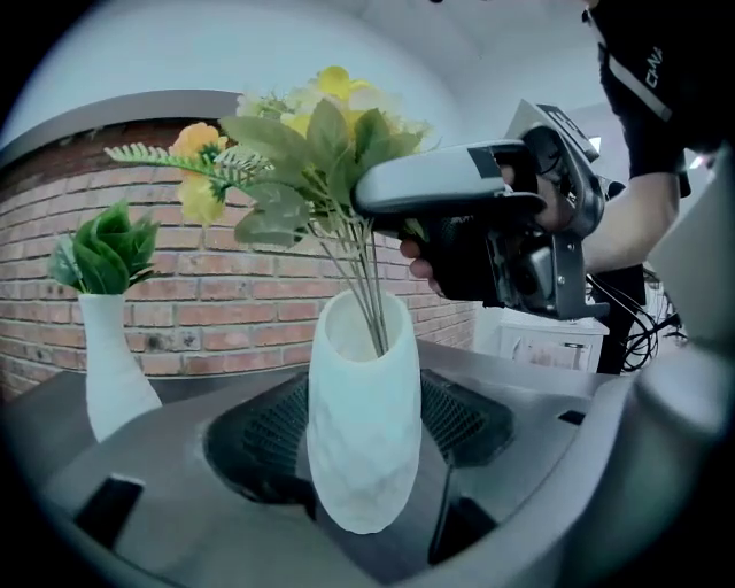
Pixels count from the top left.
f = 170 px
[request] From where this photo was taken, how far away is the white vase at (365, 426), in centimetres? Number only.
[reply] 7.8
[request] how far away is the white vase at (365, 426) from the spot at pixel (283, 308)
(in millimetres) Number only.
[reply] 410
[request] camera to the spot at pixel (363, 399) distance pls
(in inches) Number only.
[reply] 3.2
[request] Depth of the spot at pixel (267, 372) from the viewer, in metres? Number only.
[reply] 0.377
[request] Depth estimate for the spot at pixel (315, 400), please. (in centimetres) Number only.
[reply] 8.5
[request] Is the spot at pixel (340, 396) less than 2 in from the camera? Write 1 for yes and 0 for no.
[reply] 0
